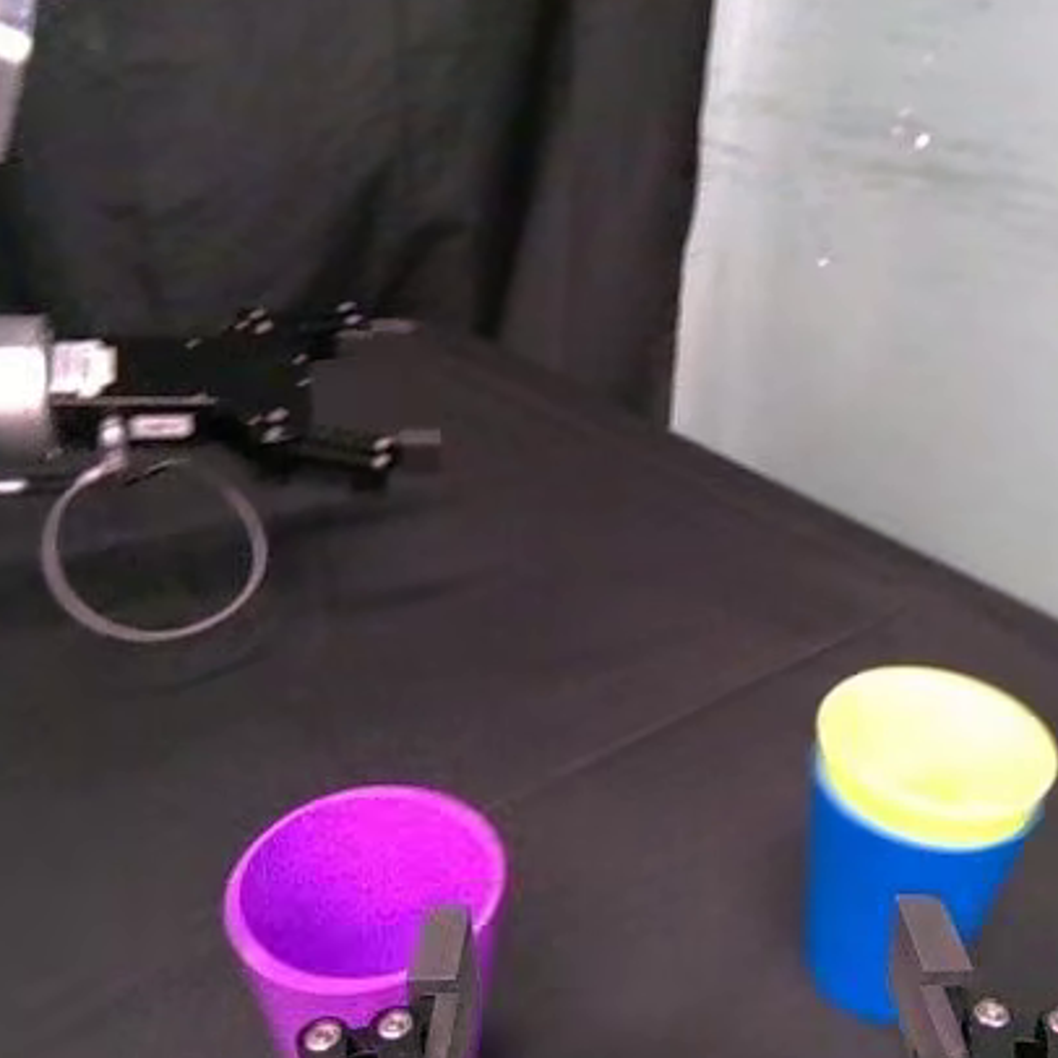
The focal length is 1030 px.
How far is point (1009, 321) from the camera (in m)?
0.781
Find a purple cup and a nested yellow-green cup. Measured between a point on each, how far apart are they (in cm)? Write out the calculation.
Purple cup: at (360, 913), depth ≈ 28.1 cm
Nested yellow-green cup: at (939, 757), depth ≈ 28.6 cm
Offset in the image plane ≈ 16.6 cm
Depth offset = 28.6 - 28.1 = 0.5 cm
Straight-line distance = √(offset in the image plane² + depth offset²) = √(16.6² + 0.5²) = 16.6 cm
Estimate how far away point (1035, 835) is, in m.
0.387
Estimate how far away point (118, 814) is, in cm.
37.1
